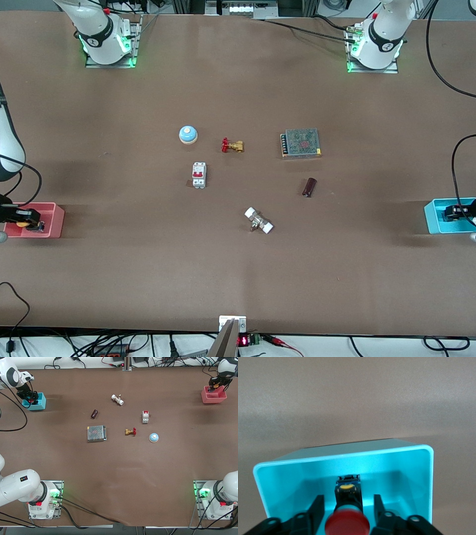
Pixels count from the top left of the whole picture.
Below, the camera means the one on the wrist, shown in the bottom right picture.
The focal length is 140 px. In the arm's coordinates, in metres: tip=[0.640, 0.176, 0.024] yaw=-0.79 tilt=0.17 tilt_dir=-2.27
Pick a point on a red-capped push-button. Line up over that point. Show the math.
Red-capped push-button: at (347, 520)
Spot straight below the gripper: (350, 488)
Error right in the picture ~ 0.001 m
Error up in the picture ~ 0.018 m (measured parallel to the ground, though from here the point appears below the landing spot)
Picture right, in the arm's axes = (cos(yaw), sin(yaw)) = (cos(-0.79), sin(-0.79)) = (0.704, -0.710)
Picture up, in the arm's axes = (-sin(yaw), cos(yaw)) = (0.710, 0.704)
Move = error right * picture right + error up * picture up = 0.001 * (0.704, -0.710) + 0.018 * (0.710, 0.704) = (0.013, 0.012) m
Target = tip + move = (0.640, 0.176) + (0.013, 0.012) = (0.653, 0.188) m
Length of the move = sqrt(0.013**2 + 0.012**2) = 0.018 m
Lined up to begin with (within 0.02 m)? 0.018 < 0.02, so yes
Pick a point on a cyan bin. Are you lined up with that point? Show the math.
Cyan bin: at (416, 472)
Spot straight below the gripper: (350, 488)
Error right in the picture ~ 0.068 m
Error up in the picture ~ 0.041 m
Picture right, in the arm's axes = (cos(yaw), sin(yaw)) = (cos(-0.79), sin(-0.79)) = (0.704, -0.710)
Picture up, in the arm's axes = (-sin(yaw), cos(yaw)) = (0.710, 0.704)
Move = error right * picture right + error up * picture up = 0.068 * (0.704, -0.710) + 0.041 * (0.710, 0.704) = (0.077, -0.019) m
Target = tip + move = (0.640, 0.176) + (0.077, -0.019) = (0.717, 0.157) m
Length of the move = sqrt(0.077**2 + (-0.019)**2) = 0.079 m
Lined up (within 0.02 m)? 0.079 >= 0.02, so no
